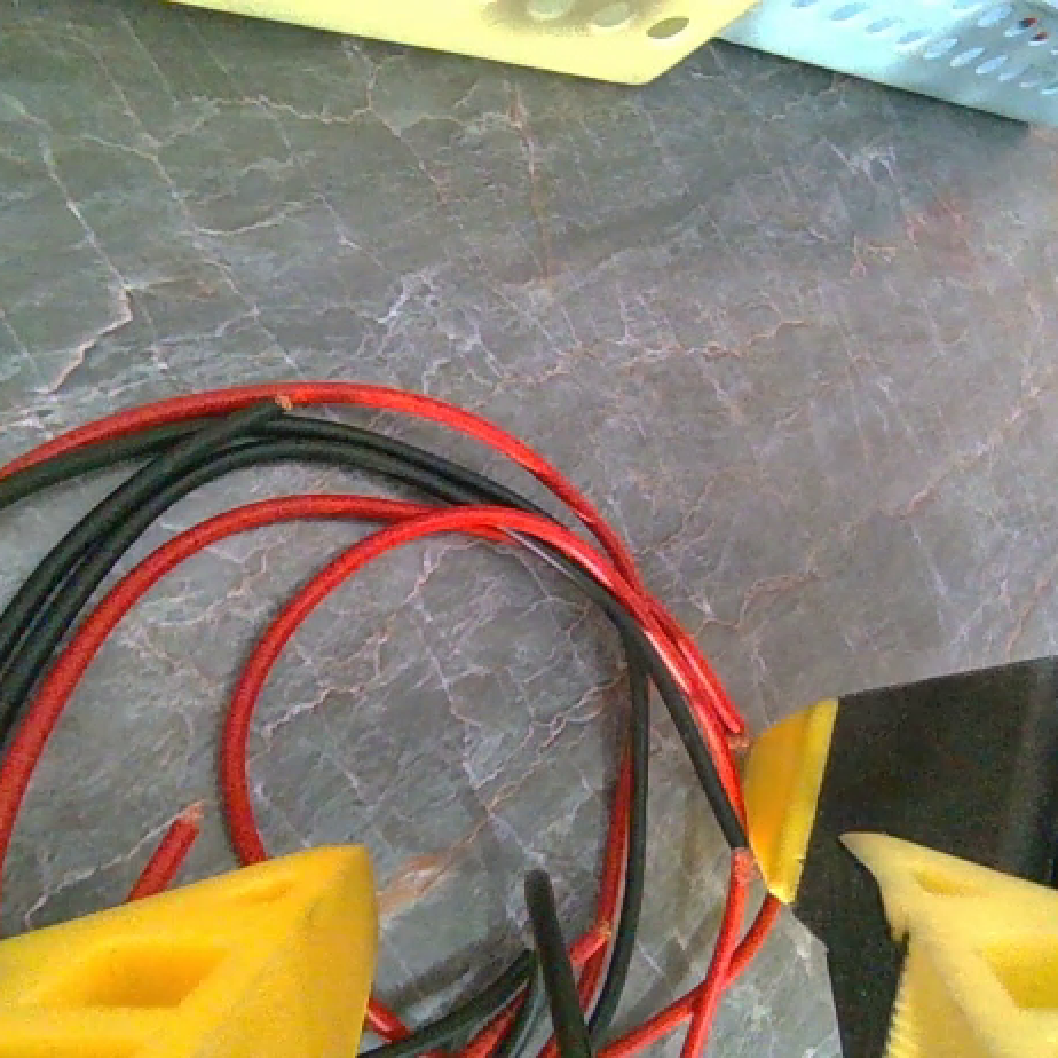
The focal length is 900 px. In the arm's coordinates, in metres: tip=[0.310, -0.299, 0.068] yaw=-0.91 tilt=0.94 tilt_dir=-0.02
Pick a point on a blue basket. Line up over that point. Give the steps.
Blue basket: at (1043, 62)
Spot straight below the gripper: (367, 849)
Offset right in the image: about 0.181 m
Offset up in the image: about 0.209 m
Image right, in the arm's axes = (cos(yaw), sin(yaw)) = (cos(-0.91), sin(-0.91)) = (0.614, -0.790)
Image up, in the arm's axes = (-sin(yaw), cos(yaw)) = (0.790, 0.614)
Move = offset right * image right + offset up * image up = 0.181 * (0.614, -0.790) + 0.209 * (0.790, 0.614) = (0.276, -0.015) m
Target = tip + move = (0.310, -0.299) + (0.276, -0.015) = (0.586, -0.314) m
Length of the move = sqrt(0.276^2 + (-0.015)^2) = 0.276 m
Already lined up (within 0.02 m)? 0.276 >= 0.02, so no
